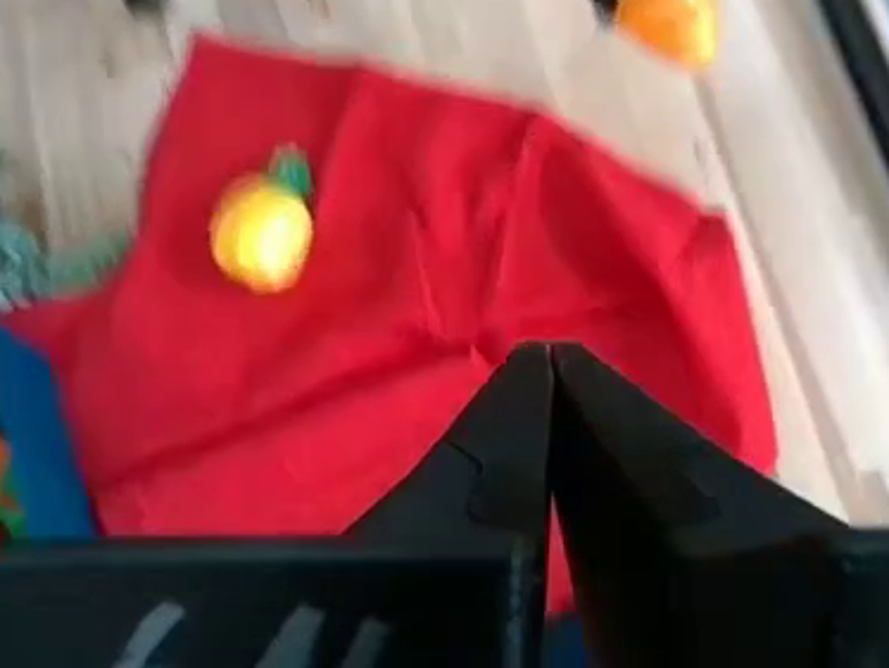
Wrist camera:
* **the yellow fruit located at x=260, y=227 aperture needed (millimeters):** 52
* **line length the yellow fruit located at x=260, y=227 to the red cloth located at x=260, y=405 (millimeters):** 97
